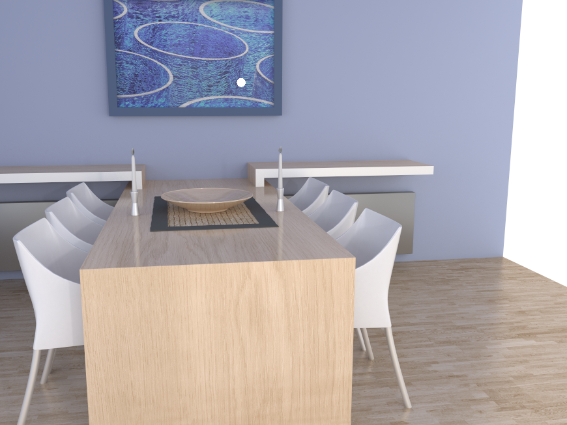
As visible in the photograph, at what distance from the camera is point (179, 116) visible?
4245 mm

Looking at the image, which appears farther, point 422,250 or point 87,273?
point 422,250

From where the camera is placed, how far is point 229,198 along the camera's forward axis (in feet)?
10.6

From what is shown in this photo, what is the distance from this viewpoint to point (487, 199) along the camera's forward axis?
4832mm

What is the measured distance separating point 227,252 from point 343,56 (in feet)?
8.55

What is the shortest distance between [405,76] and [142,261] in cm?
306

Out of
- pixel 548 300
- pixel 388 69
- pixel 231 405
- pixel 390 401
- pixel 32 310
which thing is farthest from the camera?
pixel 388 69

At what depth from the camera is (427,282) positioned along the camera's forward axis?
4.23 meters

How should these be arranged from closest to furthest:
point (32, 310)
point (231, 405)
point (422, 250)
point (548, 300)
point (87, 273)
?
point (87, 273)
point (231, 405)
point (32, 310)
point (548, 300)
point (422, 250)

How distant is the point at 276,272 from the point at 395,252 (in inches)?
22.2

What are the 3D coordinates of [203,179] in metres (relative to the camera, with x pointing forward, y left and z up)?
(4.31, 0.60, 0.24)

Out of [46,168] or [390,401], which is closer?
[390,401]

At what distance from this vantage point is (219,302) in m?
2.12

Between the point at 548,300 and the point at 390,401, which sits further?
the point at 548,300

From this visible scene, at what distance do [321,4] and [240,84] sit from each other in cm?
85

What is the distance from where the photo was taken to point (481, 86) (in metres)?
4.63

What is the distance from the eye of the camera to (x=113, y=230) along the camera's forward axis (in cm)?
262

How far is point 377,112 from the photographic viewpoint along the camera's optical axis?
4.52 meters

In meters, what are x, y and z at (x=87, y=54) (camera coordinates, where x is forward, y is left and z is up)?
(4.05, 1.39, 1.12)

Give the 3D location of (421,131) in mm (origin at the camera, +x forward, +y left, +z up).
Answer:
(4614, -1094, 642)

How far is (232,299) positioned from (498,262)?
329 cm

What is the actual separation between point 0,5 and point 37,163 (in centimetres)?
109

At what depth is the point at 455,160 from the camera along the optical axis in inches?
186
